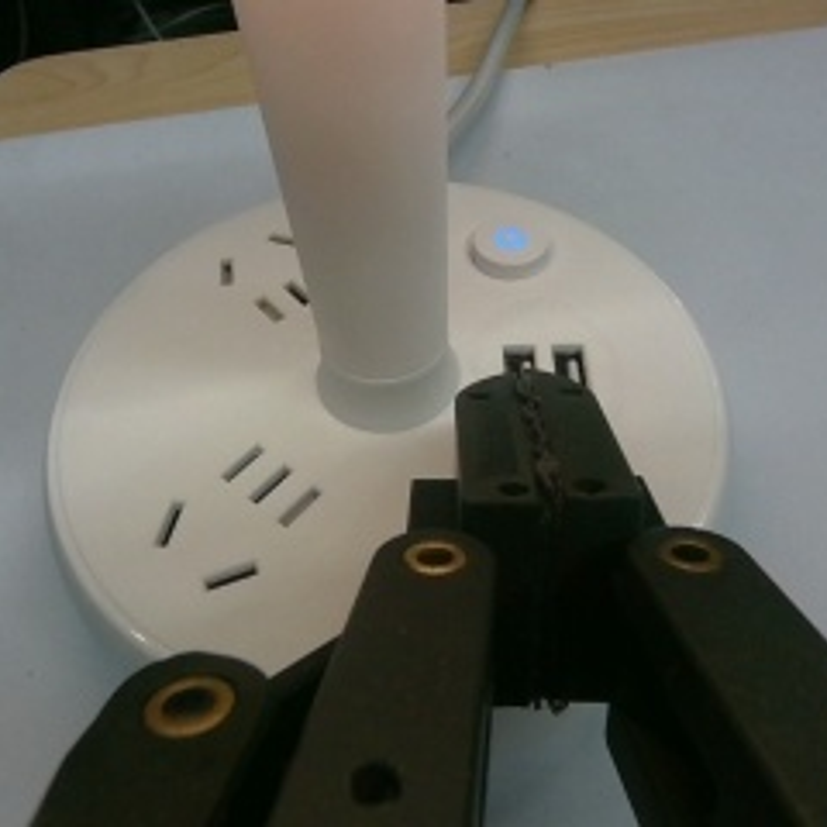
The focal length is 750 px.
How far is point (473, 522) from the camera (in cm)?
7.9
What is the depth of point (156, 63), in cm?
29.1
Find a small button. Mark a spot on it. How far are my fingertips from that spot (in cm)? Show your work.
Where the fingertips would meet: at (512, 463), depth ≈ 11.4 cm
Small button: at (511, 242), depth ≈ 14.8 cm
Forward = object depth - fingertip depth = 14.8 - 11.4 = 3.4 cm
Right of the fingertips ≈ 0.3 cm
Down from the fingertips ≈ -4.1 cm
Distance = √(forward² + right² + down²) = √(3.4² + 0.3² + (-4.1)²) = 5.3 cm
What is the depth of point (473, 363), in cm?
13.2
